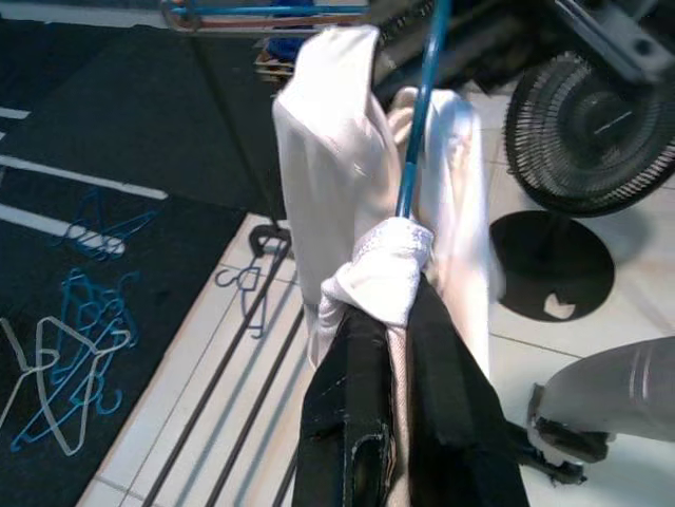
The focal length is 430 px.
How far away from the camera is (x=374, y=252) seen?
0.083 meters

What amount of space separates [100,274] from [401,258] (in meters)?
1.266

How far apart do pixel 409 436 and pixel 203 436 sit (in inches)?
38.33

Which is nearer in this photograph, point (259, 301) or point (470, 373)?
point (470, 373)

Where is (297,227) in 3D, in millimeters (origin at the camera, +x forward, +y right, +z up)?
(149, -15, 9)

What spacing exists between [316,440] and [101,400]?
3.588 feet

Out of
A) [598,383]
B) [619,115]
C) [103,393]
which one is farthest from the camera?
[103,393]

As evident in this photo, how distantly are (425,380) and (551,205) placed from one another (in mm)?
872

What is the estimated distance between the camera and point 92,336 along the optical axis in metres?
1.052

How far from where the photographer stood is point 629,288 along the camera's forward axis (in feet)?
3.456

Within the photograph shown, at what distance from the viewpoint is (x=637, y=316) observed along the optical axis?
1.006 metres

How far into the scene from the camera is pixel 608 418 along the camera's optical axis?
45.6 cm

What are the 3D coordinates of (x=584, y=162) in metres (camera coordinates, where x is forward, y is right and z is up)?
(0.808, 0.467, 0.172)

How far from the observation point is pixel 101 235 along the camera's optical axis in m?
1.234

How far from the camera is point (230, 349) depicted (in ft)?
2.990

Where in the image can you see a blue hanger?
(418, 127)

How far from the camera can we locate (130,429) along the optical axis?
930mm

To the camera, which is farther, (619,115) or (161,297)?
(161,297)
